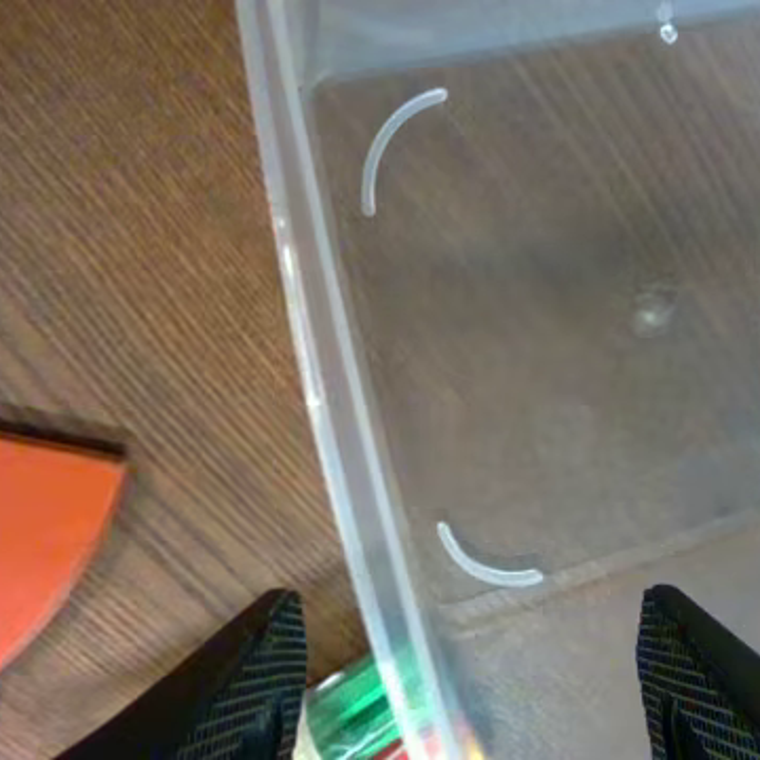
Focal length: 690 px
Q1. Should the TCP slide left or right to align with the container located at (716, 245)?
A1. right

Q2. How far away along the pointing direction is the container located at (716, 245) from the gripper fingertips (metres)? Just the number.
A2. 0.140

